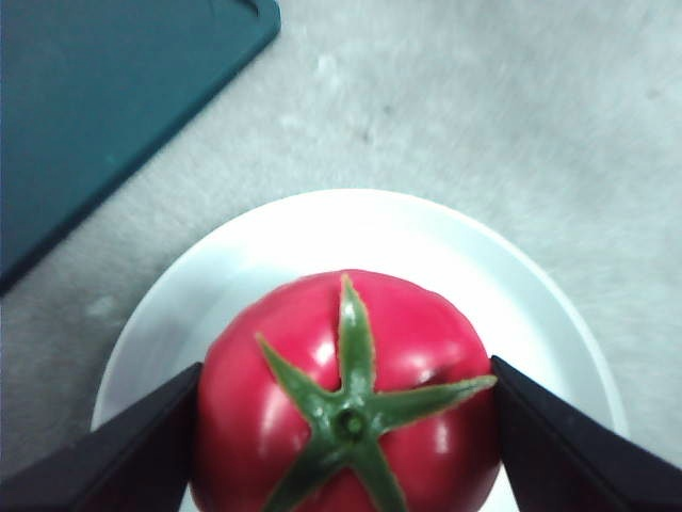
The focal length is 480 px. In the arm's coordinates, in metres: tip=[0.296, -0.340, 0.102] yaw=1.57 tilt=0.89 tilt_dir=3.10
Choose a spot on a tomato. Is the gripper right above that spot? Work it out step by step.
Tomato: at (321, 364)
Where the gripper would land: (352, 373)
Error right in the image ≈ -0.008 m
Error up in the image ≈ -0.003 m
Image right, in the arm's axes = (cos(yaw), sin(yaw)) = (cos(1.57), sin(1.57)) = (0.001, 1.000)
Image up, in the arm's axes = (-sin(yaw), cos(yaw)) = (-1.000, 0.001)
Move = error right · image right + error up · image up = -0.008 · (0.001, 1.000) + (-0.003) · (-1.000, 0.001) = (0.003, -0.008) m
New position = tip + move = (0.296, -0.340) + (0.003, -0.008) = (0.299, -0.348) m
Length of the move = √(0.003² + (-0.008)²) = 0.009 m
Lined up (within 0.02 m)? 0.009 < 0.02, so yes
